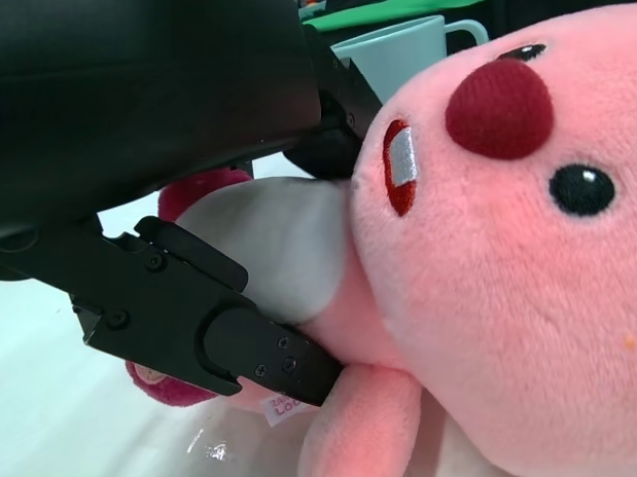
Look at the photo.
Question: In this image, is pixel (152, 61) over 0.03 m away from the camera? Format: JSON
Answer: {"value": true}

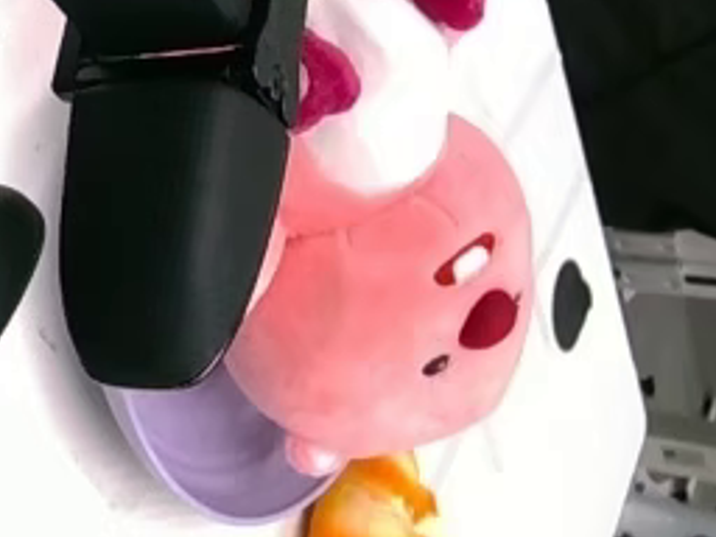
Question: In this image, is pixel (163, 116) over 0.056 m away from the camera? Format: JSON
Answer: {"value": true}

